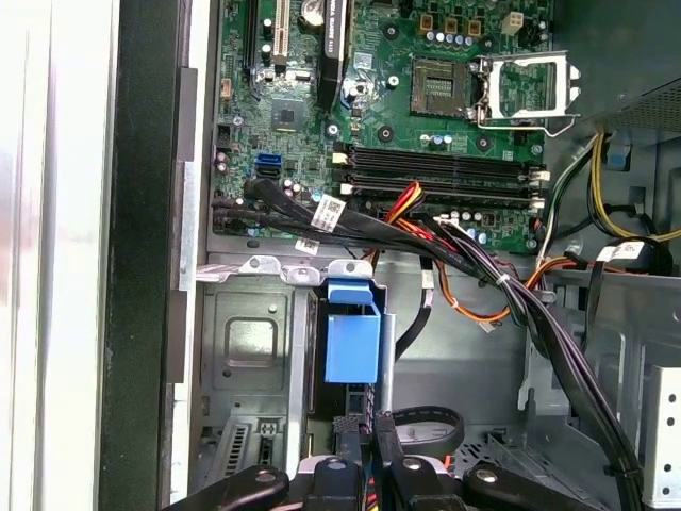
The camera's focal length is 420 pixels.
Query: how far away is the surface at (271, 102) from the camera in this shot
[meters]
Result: 0.294
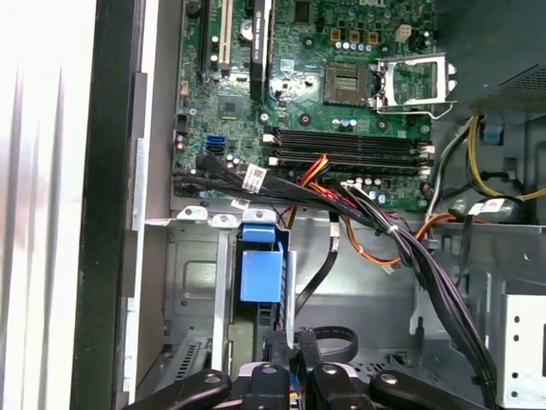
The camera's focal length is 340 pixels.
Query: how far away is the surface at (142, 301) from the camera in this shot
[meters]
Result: 0.241
